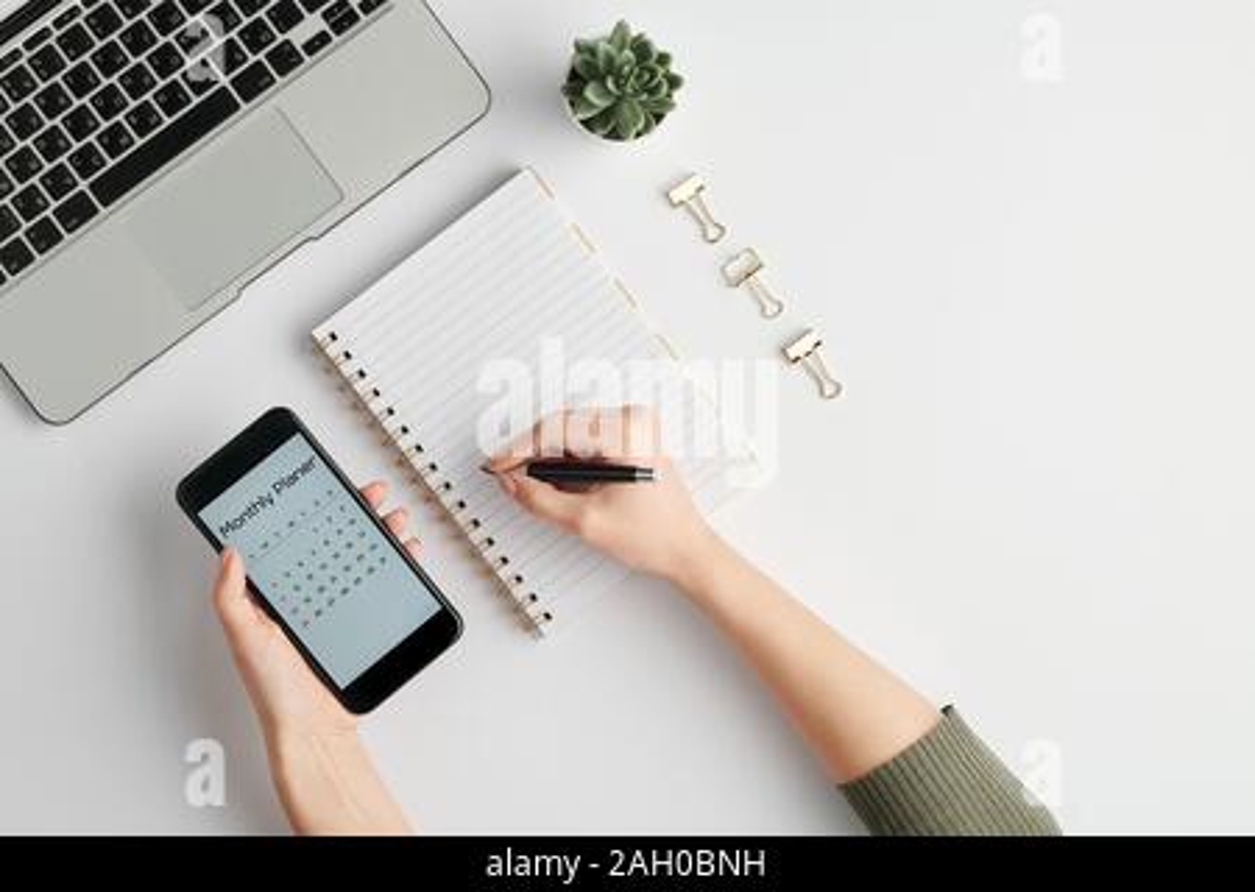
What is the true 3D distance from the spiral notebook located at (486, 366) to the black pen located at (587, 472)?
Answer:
84 mm
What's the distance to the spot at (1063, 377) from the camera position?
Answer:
1136 mm
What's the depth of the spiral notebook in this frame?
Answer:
1094 mm
